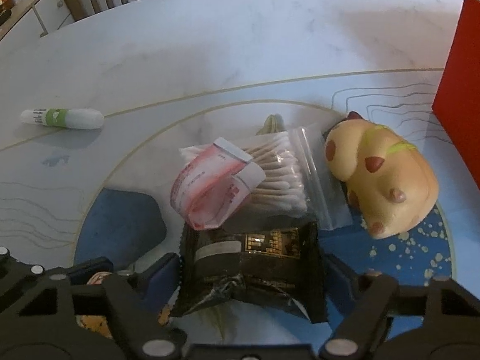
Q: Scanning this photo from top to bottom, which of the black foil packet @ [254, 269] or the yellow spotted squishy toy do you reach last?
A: The black foil packet
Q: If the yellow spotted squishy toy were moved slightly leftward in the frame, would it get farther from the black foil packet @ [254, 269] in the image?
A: No
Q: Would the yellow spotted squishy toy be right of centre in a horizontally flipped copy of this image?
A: No
